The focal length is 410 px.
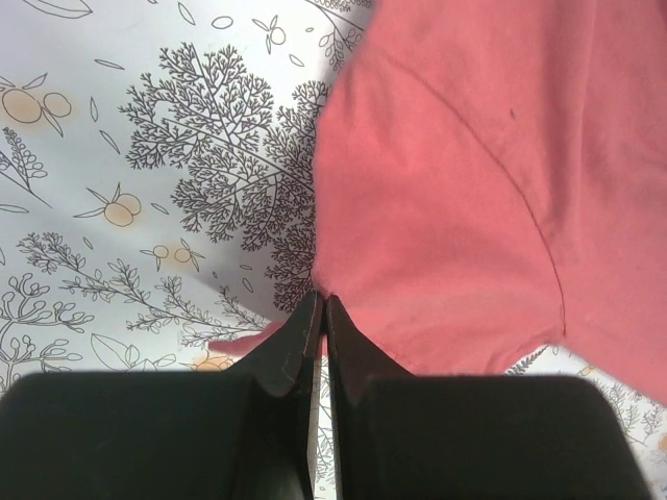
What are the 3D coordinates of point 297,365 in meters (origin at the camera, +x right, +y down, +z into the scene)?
(-0.006, 0.022, 0.082)

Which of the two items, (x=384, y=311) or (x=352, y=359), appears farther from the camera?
(x=384, y=311)

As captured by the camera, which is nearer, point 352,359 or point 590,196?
point 352,359

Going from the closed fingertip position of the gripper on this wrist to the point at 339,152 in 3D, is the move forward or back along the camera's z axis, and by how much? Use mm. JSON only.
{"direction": "forward", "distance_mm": 31}

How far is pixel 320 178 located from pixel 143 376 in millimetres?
153

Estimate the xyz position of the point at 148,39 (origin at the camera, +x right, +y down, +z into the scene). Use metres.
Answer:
(-0.061, -0.074, 0.140)

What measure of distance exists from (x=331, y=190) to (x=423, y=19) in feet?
0.255

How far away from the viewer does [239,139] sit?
16.2cm

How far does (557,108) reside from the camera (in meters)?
0.197

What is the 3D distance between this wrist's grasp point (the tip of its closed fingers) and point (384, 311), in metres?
0.078

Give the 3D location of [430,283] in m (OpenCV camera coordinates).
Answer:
(0.056, 0.016, 0.218)

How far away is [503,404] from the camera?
31mm

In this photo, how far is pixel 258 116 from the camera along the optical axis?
0.161 meters

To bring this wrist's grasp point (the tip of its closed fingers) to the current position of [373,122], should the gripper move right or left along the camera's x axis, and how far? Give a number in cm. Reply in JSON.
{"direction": "right", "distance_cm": 2.2}

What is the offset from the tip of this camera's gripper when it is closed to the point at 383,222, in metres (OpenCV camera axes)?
(0.030, -0.033, 0.052)

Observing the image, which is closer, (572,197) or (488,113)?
(488,113)

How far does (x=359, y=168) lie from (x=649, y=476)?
1.569 feet

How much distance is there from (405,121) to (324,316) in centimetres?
10.3

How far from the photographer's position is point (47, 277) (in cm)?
16.7

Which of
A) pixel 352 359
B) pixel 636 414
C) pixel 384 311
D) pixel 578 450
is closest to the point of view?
pixel 578 450

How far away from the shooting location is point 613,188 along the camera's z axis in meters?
0.235

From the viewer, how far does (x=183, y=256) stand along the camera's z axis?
0.586 feet

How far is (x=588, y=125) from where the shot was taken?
0.210 meters

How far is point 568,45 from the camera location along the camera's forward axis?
180 mm

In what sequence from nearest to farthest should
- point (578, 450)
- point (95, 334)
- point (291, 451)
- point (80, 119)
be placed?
point (578, 450) < point (291, 451) < point (80, 119) < point (95, 334)

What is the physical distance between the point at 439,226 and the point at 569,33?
4.01 inches

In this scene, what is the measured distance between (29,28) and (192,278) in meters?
0.106
